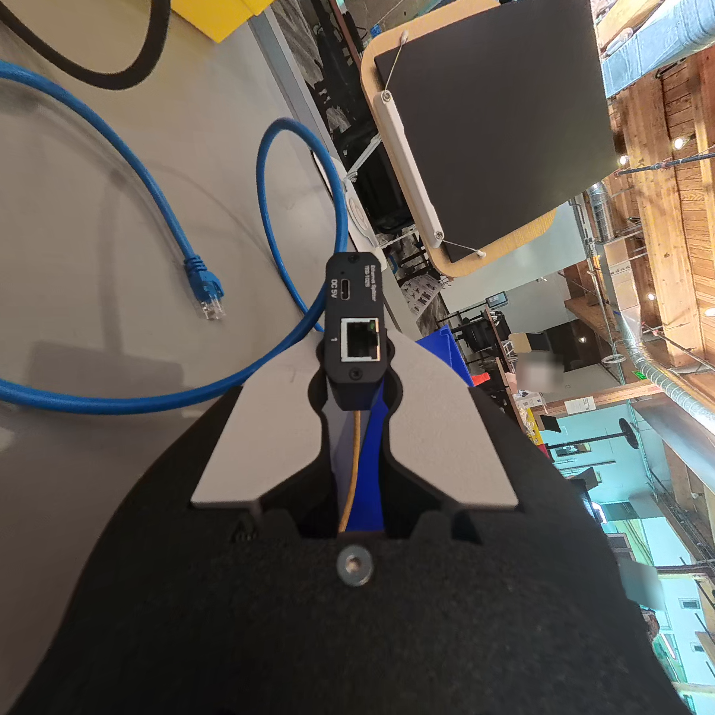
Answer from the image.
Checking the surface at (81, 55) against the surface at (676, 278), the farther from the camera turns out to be the surface at (676, 278).
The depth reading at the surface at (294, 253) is 0.32 meters.
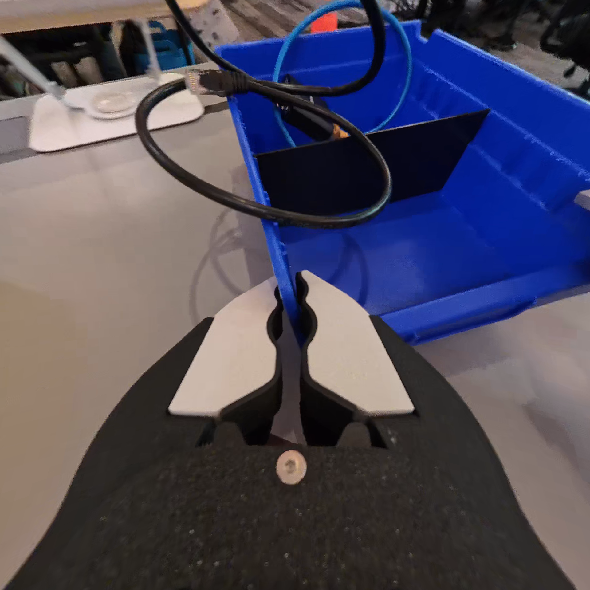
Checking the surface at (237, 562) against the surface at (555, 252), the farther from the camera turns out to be the surface at (555, 252).
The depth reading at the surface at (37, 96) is 0.39 meters.
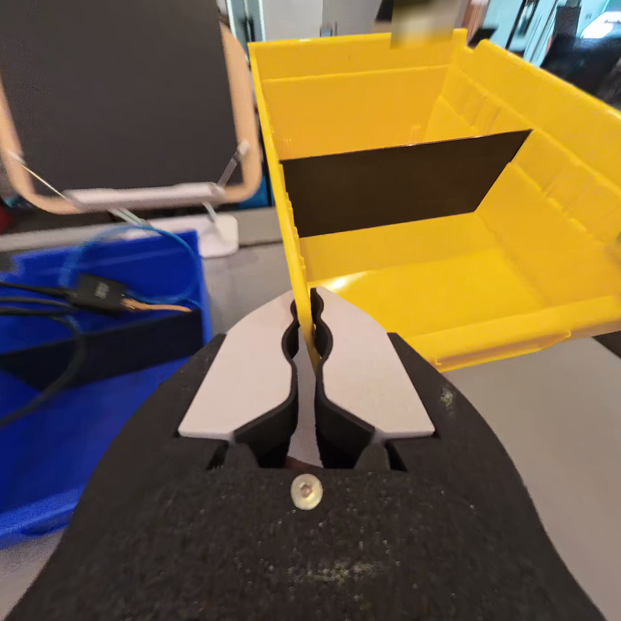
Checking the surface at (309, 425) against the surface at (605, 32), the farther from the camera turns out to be the surface at (605, 32).
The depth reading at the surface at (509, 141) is 0.20 meters.
